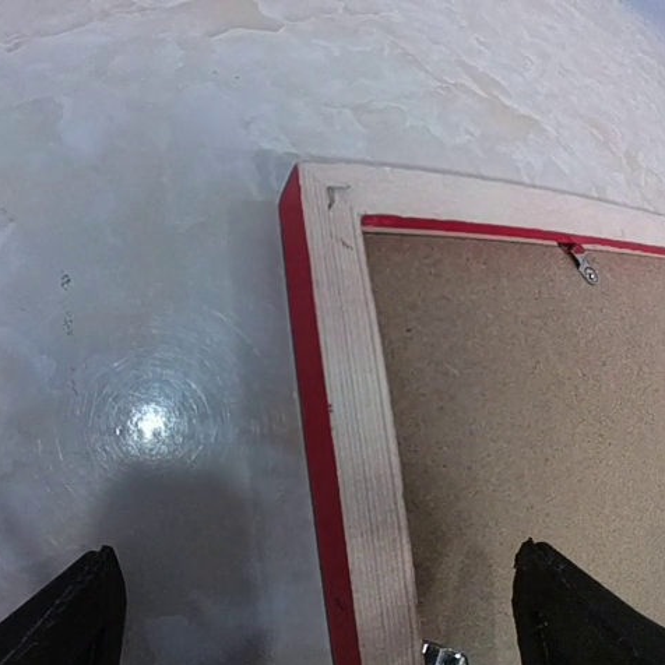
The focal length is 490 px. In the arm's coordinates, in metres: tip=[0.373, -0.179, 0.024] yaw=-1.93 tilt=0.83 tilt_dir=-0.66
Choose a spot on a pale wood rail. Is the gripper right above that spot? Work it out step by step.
Pale wood rail: at (358, 461)
Spot straight below the gripper: (294, 570)
Offset right in the picture ≈ 0.009 m
Offset up in the picture ≈ 0.026 m
Picture right, in the arm's axes = (cos(yaw), sin(yaw)) = (cos(-1.93), sin(-1.93)) = (-0.352, -0.936)
Picture up, in the arm's axes = (-sin(yaw), cos(yaw)) = (0.936, -0.352)
Move = offset right · picture right + offset up · picture up = 0.009 · (-0.352, -0.936) + 0.026 · (0.936, -0.352) = (0.021, -0.018) m
Goal = tip + move = (0.373, -0.179) + (0.021, -0.018) = (0.394, -0.197) m
Distance to move = √(0.021² + (-0.018)²) = 0.028 m
Lined up (within 0.02 m)? 0.028 ≥ 0.02, so no
